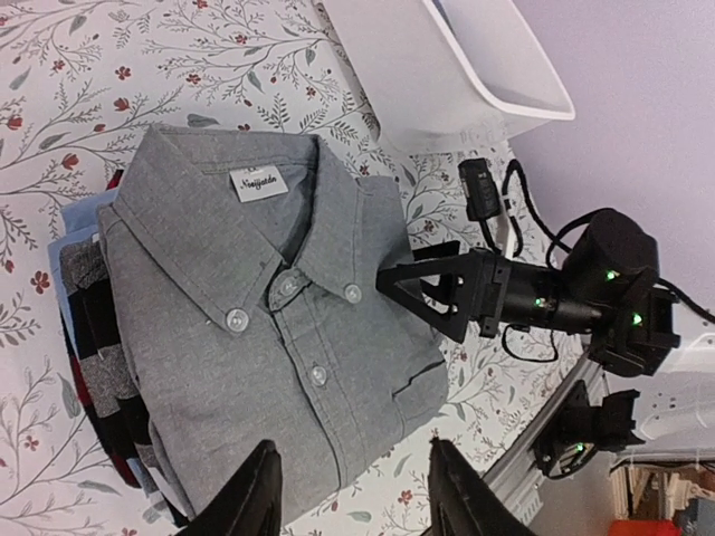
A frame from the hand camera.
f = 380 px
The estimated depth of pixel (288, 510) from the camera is 19.1 cm.
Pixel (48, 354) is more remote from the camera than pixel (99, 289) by 4.0 cm.
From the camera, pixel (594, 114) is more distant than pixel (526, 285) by 25.2 cm.
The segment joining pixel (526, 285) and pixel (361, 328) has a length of 14.6 cm.
